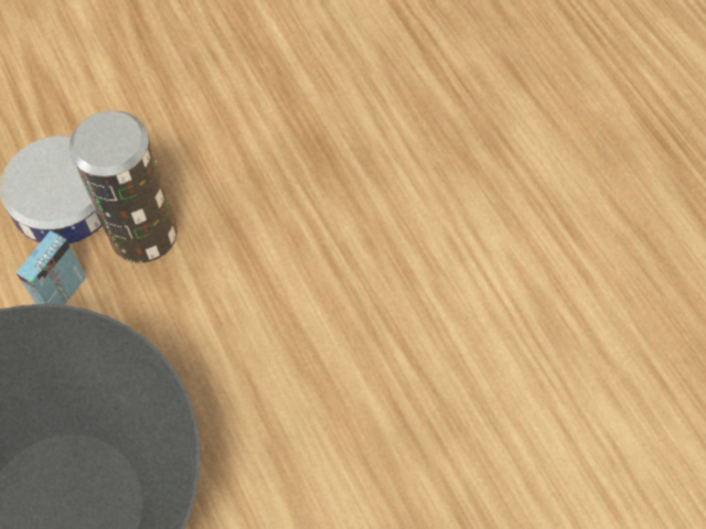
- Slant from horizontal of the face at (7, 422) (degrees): 58
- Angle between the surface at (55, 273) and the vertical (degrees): 0
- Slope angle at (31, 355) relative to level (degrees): 64
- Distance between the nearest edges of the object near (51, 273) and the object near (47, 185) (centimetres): 2.0
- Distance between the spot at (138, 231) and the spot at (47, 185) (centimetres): 9.4
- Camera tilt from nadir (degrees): 27
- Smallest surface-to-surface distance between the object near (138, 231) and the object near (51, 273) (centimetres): 2.9
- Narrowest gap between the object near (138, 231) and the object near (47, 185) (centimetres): 0.4
